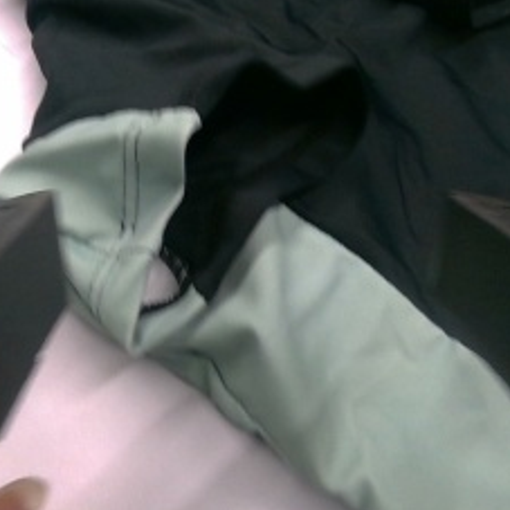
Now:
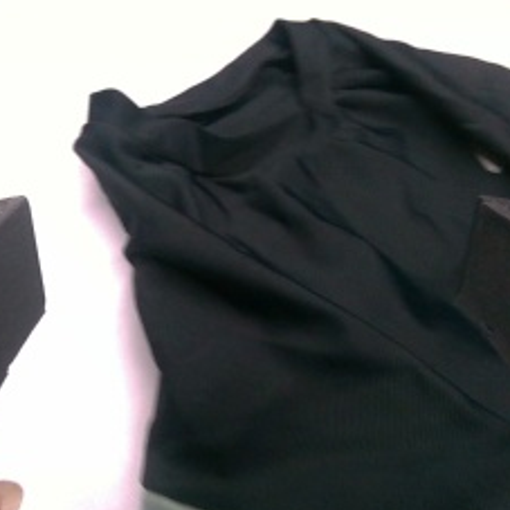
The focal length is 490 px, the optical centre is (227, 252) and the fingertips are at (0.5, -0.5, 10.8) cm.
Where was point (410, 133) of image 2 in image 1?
out of view
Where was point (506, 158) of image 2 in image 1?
out of view
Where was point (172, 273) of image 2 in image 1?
[64, 16]
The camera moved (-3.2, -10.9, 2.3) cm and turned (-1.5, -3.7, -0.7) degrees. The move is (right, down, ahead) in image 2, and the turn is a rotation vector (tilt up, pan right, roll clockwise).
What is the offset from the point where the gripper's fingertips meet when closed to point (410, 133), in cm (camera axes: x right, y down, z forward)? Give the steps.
Match in image 1: out of view, so can't triangulate
Depth ≈ 24.0 cm
Right of the camera = (x − centre x) × depth ÷ focal length = (410 − 227) × 24.0 ÷ 490 = 9.0 cm
Down from the camera = (y − centre y) × depth ÷ focal length = (133 − 252) × 24.0 ÷ 490 = -5.8 cm
From the fingertips = (right, down, depth) − fingertips = (9.0, -5.8, 24.0) − (0.5, -0.5, 10.8) = (8.5, -5.3, 13.2) cm
Between the fingers? no
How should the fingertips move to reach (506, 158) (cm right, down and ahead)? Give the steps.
Match in image 1: out of view, so can't triangulate
Depth ≈ 22.0 cm
Right of the camera ≈ 12.7 cm
Down from the camera ≈ -4.3 cm
From the fingertips = (right, down, depth) − fingertips = (12.7, -4.3, 22.0) − (0.5, -0.5, 10.8) = (12.2, -3.8, 11.2) cm
Between the fingers? no
